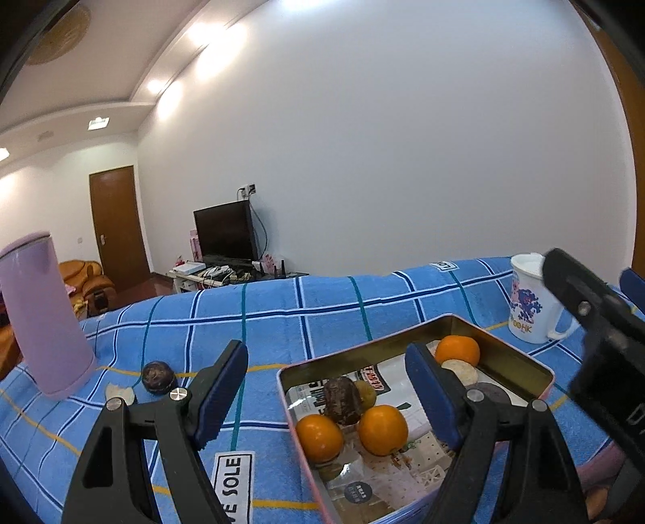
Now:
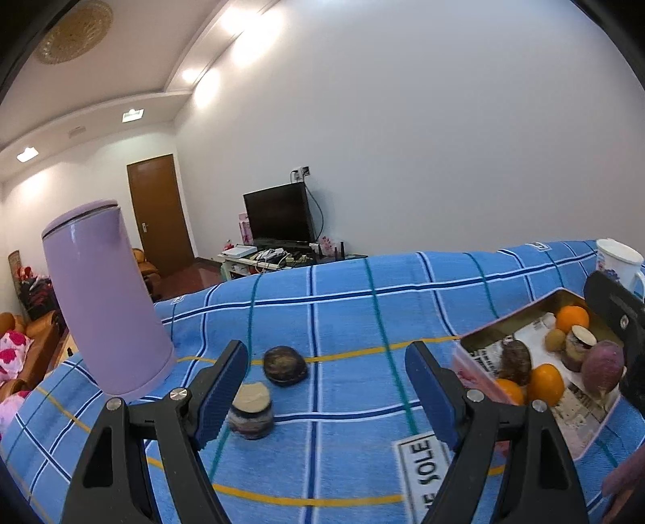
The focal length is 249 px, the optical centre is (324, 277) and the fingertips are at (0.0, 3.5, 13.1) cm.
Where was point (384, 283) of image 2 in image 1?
[255, 308]
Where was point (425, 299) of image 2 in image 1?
[292, 324]
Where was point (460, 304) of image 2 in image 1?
[330, 330]
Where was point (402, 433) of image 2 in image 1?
[224, 447]
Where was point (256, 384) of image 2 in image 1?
[127, 389]
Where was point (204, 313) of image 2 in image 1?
[116, 330]
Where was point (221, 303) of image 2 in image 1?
[128, 321]
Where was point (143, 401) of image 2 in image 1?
[68, 399]
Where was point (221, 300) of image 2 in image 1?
[128, 319]
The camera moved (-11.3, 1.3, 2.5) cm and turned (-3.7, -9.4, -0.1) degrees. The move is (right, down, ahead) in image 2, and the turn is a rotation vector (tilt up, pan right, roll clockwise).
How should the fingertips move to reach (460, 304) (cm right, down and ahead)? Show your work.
In image 1: (330, 330)
Lens distortion: too large to triangulate
Estimated depth: about 27.4 cm
Right of the camera: about 16.9 cm
Down from the camera: about 3.2 cm
From the fingertips = (right, down, depth) - fingertips = (16.9, 3.2, 27.4) - (0.0, 3.5, 13.1) = (16.9, -0.3, 14.3) cm
If I closed now, would that point be between the fingertips? no
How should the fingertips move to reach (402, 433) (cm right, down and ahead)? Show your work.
In image 1: (224, 447)
Lens distortion: too large to triangulate
Estimated depth: about 15.3 cm
Right of the camera: about 5.8 cm
Down from the camera: about 11.7 cm
From the fingertips = (right, down, depth) - fingertips = (5.8, 11.7, 15.3) - (0.0, 3.5, 13.1) = (5.8, 8.2, 2.2) cm
If I closed now, would that point be between the fingertips? no
